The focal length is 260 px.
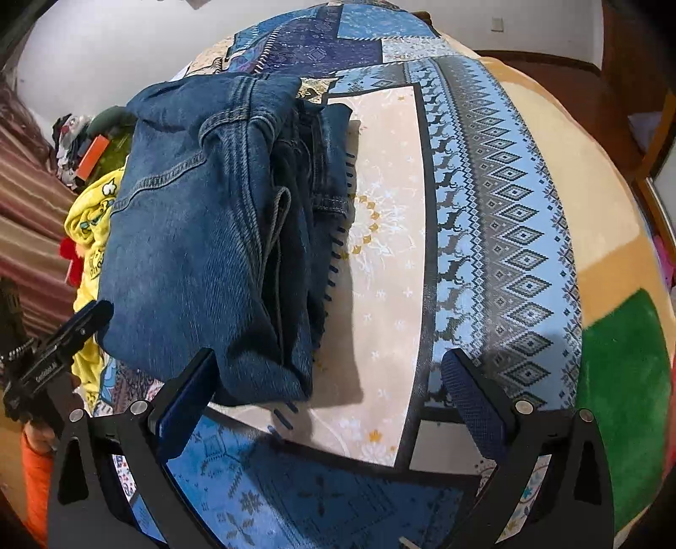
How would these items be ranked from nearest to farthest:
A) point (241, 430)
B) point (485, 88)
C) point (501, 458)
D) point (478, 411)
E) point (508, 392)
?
point (501, 458), point (478, 411), point (508, 392), point (241, 430), point (485, 88)

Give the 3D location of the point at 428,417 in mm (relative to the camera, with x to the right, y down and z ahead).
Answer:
(47, 66, 106)

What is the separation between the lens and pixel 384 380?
125 millimetres

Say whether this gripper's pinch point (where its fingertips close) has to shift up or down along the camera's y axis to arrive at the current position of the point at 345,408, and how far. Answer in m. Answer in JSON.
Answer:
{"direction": "down", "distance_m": 0.030}

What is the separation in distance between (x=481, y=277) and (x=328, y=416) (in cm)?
10.9

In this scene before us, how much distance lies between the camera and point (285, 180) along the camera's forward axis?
0.142 metres

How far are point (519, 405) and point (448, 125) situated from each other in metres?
0.192

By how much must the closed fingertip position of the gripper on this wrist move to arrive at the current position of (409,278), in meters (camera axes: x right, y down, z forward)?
(0.044, -0.038, 0.015)

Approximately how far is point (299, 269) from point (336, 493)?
0.114 m

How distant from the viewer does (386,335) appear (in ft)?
0.448

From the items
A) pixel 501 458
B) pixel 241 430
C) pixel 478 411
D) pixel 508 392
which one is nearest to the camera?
pixel 501 458

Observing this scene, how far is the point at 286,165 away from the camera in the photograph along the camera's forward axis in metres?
0.144

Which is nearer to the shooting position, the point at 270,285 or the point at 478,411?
the point at 478,411

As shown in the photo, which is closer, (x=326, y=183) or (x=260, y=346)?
(x=260, y=346)

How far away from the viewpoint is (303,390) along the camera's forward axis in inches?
4.52

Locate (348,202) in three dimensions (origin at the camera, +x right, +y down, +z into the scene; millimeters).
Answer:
(14, -57, 184)

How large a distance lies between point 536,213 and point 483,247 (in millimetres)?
43

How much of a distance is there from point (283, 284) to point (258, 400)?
0.058 m

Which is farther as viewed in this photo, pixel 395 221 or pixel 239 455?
pixel 395 221

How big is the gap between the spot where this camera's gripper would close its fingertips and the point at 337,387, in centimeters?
2.1

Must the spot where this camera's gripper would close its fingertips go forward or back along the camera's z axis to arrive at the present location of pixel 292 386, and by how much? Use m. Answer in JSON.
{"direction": "back", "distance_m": 0.020}

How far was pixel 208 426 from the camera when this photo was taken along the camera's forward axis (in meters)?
0.128

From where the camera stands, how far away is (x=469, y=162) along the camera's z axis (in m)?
0.144

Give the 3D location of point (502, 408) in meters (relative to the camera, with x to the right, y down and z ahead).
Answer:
(0.055, 0.040, 0.062)

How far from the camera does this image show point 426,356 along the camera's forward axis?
0.122 metres

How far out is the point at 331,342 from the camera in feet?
0.481

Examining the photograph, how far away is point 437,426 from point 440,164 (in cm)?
16.0
